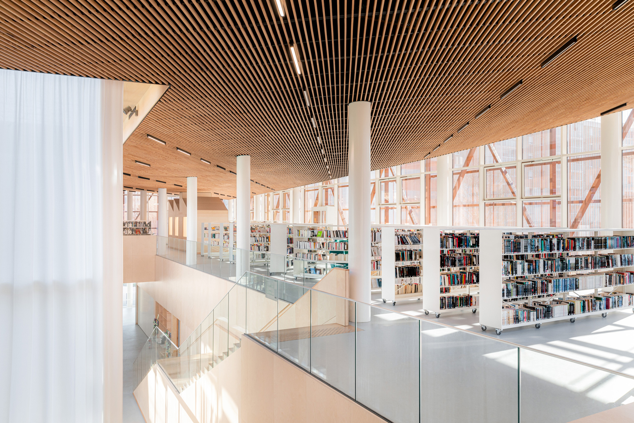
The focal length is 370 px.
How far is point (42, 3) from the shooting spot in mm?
3285

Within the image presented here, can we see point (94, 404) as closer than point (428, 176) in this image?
Yes

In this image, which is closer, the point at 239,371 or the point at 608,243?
the point at 239,371

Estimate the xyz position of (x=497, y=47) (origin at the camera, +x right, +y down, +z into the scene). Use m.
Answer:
(2.20, -1.99, 4.54)

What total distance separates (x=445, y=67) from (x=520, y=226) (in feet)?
30.8

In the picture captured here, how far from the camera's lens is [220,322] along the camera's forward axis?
6.29m

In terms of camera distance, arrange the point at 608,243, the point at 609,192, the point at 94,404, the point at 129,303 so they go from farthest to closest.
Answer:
1. the point at 129,303
2. the point at 609,192
3. the point at 608,243
4. the point at 94,404

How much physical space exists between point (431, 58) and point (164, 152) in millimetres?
8087

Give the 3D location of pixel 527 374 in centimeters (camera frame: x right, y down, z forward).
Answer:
(132, 102, 233)

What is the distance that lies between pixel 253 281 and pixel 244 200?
518cm

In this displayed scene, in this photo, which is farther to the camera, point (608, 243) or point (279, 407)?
point (608, 243)

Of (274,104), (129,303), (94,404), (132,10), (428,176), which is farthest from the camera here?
(129,303)

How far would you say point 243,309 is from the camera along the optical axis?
5.62 m

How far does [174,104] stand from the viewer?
6336 mm

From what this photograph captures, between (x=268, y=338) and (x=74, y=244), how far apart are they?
8.54ft

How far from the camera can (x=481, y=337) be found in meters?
2.66

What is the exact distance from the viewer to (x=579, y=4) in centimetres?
365

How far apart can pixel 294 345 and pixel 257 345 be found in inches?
33.4

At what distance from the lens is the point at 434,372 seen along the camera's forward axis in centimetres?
285

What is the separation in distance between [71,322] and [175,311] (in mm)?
8558

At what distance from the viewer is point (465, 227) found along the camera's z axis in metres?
8.88

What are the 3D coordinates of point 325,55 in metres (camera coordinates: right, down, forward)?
(0.11, -2.02, 4.84)

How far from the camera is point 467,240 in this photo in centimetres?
799
